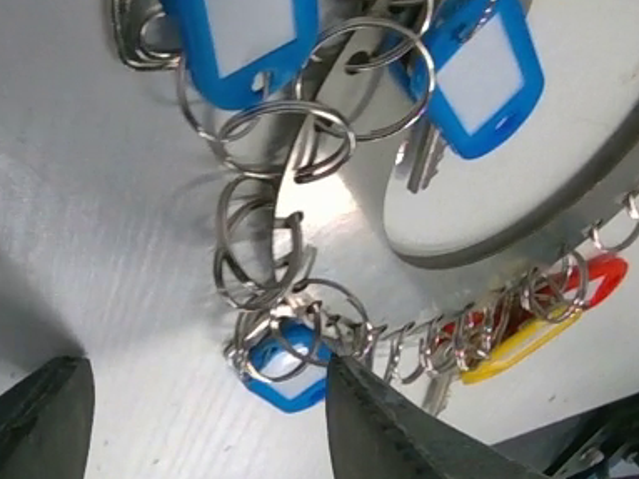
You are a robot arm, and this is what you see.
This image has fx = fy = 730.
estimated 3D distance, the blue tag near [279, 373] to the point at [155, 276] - 0.054 m
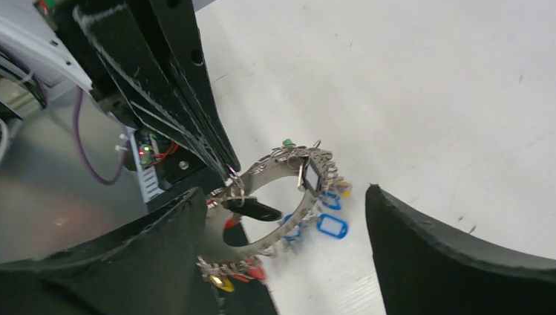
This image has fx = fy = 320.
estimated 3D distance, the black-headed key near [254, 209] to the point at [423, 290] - 0.160 m
